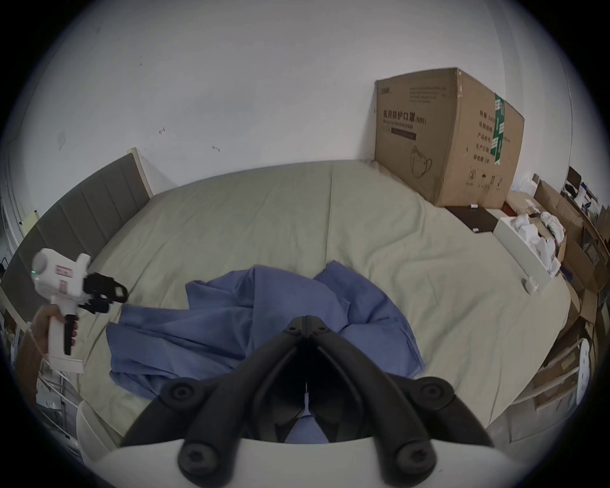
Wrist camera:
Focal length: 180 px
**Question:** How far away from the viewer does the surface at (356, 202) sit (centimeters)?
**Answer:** 53.8 cm

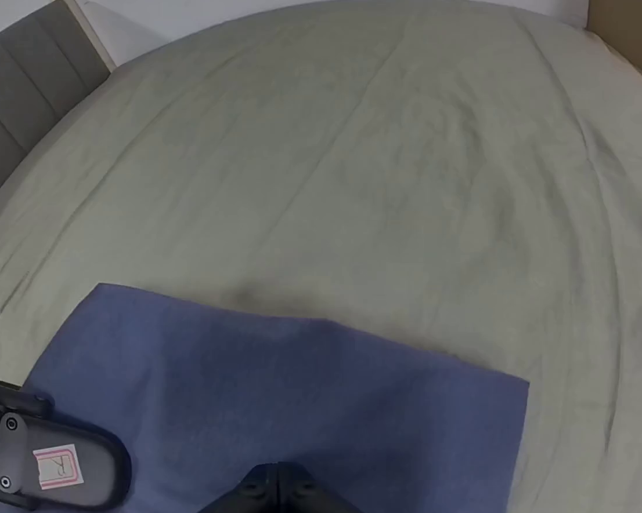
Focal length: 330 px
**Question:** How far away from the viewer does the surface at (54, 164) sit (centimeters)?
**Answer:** 43.5 cm

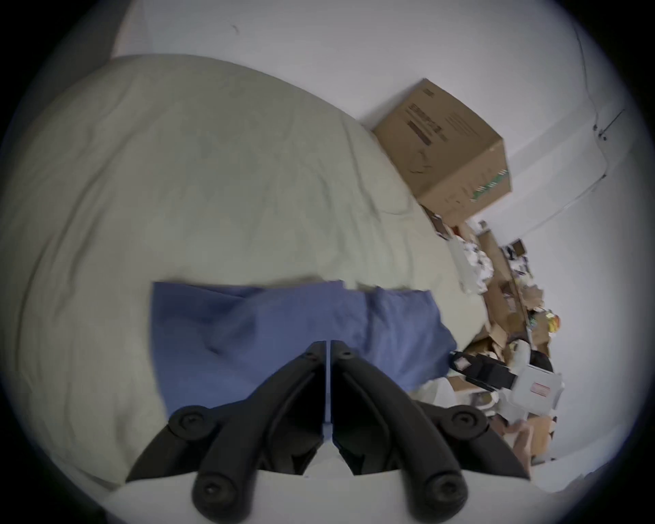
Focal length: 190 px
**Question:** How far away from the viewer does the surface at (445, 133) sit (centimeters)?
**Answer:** 64.3 cm

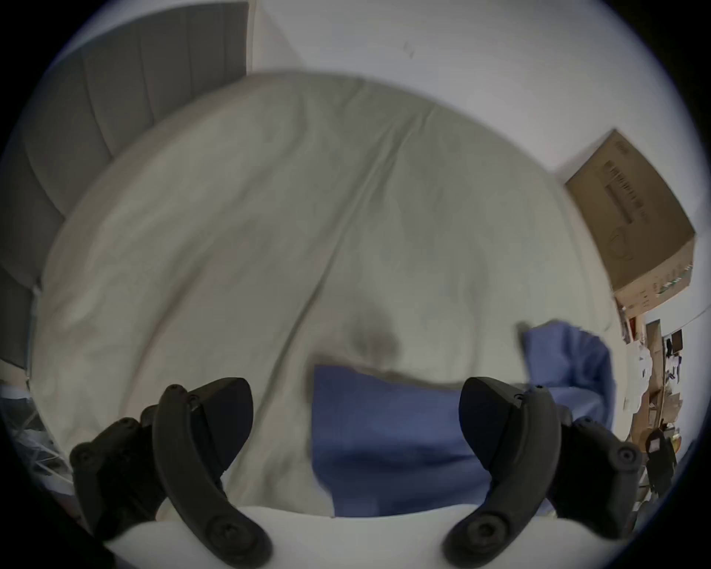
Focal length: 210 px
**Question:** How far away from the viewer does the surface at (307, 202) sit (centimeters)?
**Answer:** 19.3 cm

